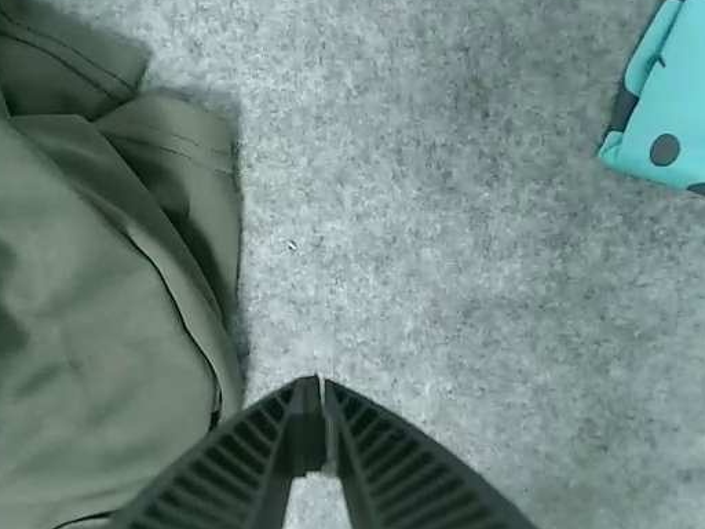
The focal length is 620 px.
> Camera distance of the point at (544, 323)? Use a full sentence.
The point at (544, 323) appears at a camera distance of 24.5 cm.
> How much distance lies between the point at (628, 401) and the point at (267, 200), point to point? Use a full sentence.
The point at (267, 200) lies at a distance from the point at (628, 401) of about 16.4 cm.
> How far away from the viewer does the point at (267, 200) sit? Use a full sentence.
Seen from the camera, the point at (267, 200) lies at a depth of 24.1 cm.
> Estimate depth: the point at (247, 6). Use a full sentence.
The image puts the point at (247, 6) at a depth of 23.3 cm.
